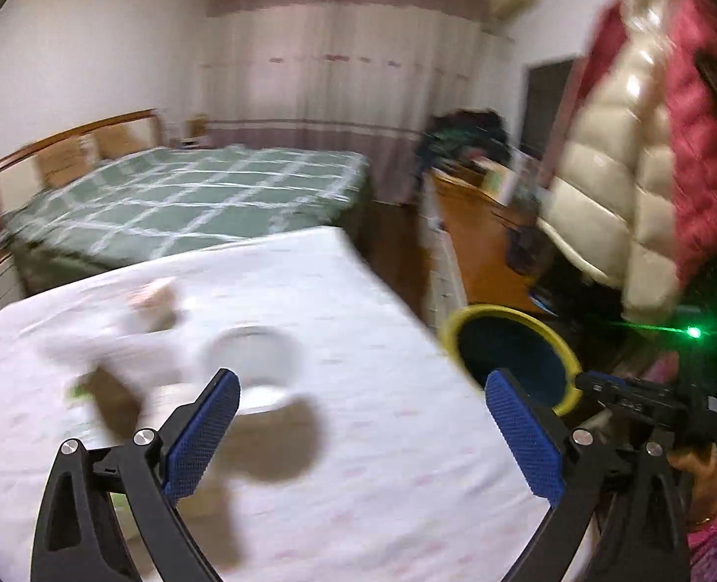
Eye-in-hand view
Q: For my depth test, please say which of the spot at <169, 98> and the spot at <373, 301> is the farther object.
A: The spot at <169, 98>
Q: Where in the image can you see a white tablecloth?
A: <387, 458>
